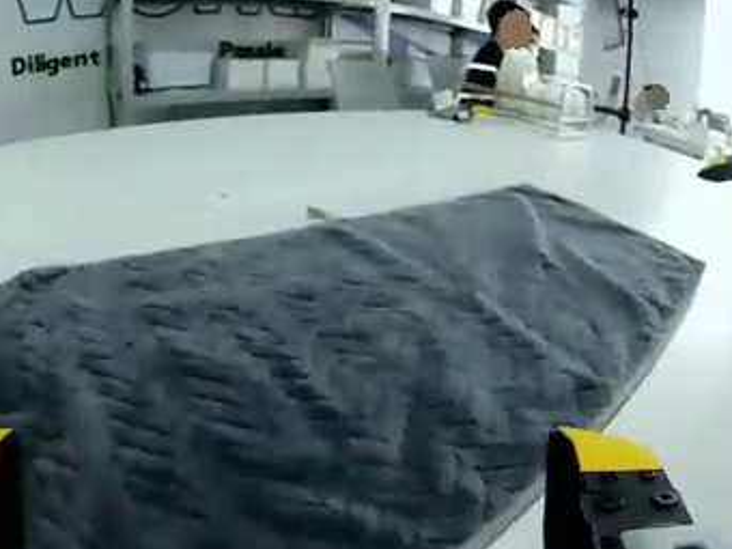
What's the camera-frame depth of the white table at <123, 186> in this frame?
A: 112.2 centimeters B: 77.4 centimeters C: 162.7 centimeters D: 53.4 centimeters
D
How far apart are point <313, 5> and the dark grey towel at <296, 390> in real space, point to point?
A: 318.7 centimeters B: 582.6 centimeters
A
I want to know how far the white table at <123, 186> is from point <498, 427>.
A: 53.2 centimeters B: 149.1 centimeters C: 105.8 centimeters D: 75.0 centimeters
A
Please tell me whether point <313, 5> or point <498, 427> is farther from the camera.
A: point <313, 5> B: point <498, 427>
A
